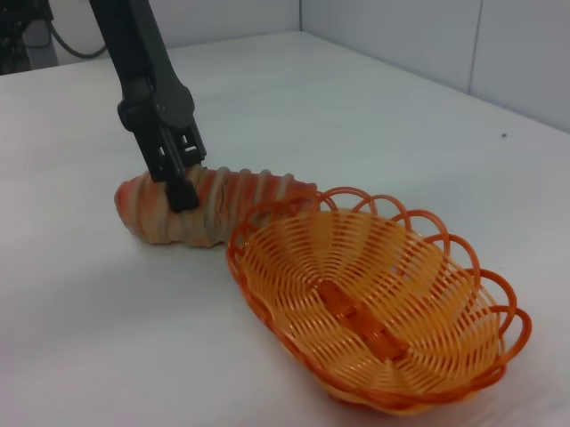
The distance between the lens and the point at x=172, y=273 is 36.0 centimeters.
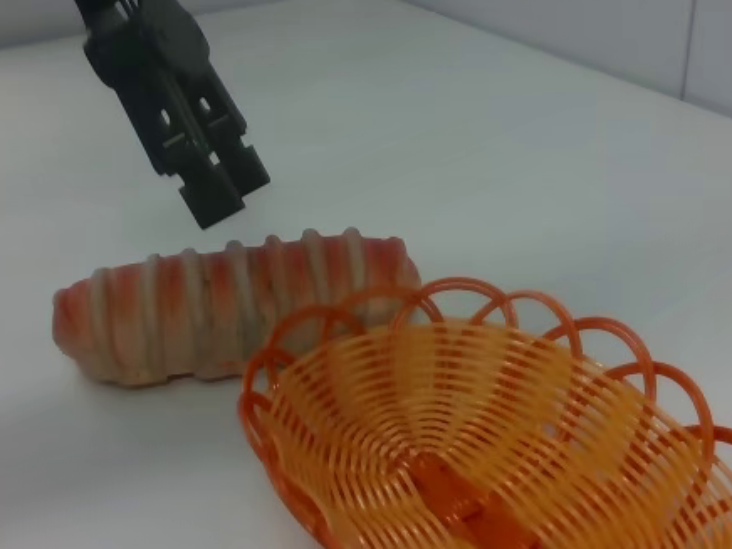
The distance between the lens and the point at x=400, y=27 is 86.1 centimeters.
